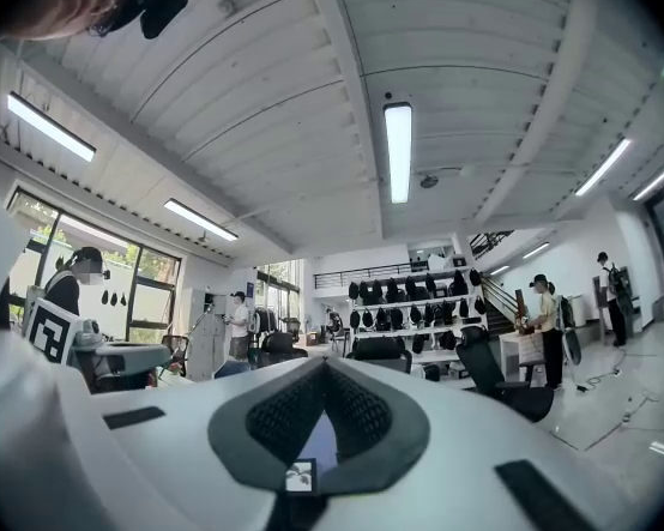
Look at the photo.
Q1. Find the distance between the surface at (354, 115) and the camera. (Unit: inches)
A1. About 49.0 in from the camera.

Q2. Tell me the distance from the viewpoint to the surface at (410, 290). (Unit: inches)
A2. Its depth is about 100.5 in.

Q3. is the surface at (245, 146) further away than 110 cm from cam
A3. yes

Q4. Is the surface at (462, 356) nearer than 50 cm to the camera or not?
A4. no

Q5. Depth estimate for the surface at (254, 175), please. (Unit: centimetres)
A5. It's about 197.2 cm away.

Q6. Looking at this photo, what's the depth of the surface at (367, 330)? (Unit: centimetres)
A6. 264.1 cm, roughly.

